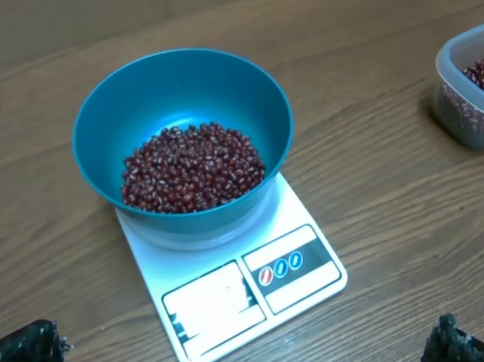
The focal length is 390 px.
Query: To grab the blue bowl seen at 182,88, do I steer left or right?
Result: Left
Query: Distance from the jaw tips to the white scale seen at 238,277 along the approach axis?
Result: 18.8 cm
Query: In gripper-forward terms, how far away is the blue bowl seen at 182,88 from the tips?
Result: 29.9 cm
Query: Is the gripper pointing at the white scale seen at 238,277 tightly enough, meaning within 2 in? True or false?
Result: False
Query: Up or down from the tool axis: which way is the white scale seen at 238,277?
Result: Down
